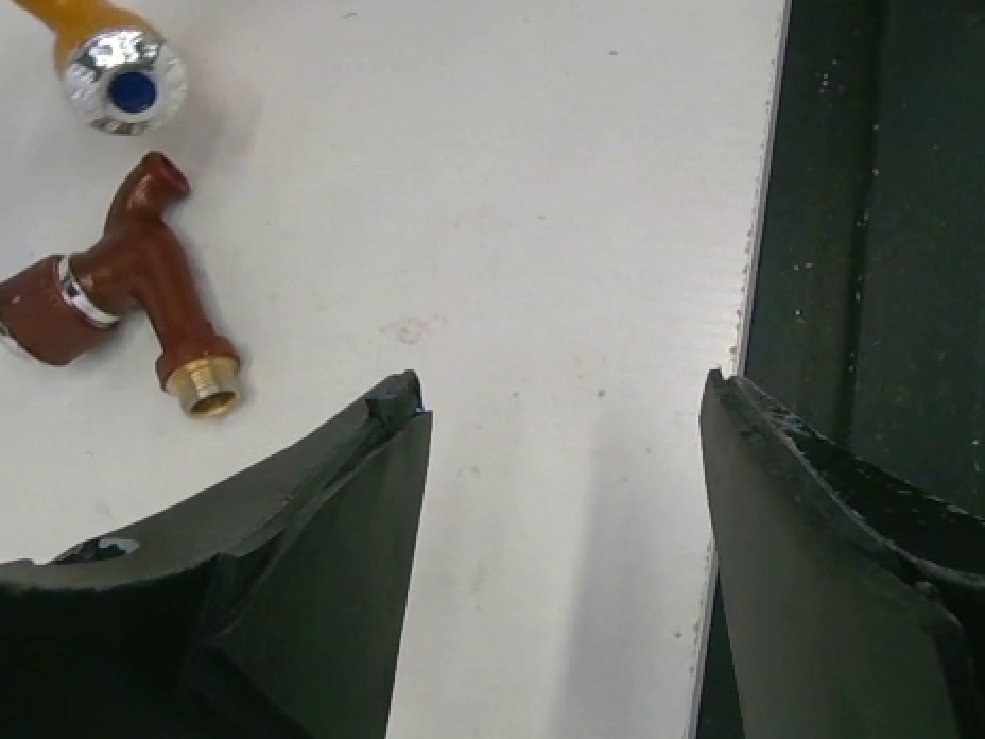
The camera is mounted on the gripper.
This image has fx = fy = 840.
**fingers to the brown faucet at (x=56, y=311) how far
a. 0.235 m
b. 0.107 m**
a

